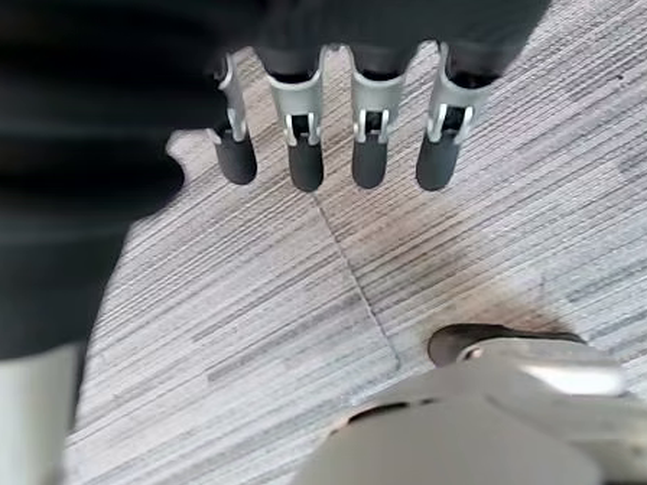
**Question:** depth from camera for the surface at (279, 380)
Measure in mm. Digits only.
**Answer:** 610

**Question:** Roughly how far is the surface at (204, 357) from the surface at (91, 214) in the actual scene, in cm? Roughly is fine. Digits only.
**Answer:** 61

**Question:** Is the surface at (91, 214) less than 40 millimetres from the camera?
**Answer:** no

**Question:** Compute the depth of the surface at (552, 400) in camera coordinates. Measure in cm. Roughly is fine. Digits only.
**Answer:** 13

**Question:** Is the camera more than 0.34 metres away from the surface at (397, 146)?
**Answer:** yes

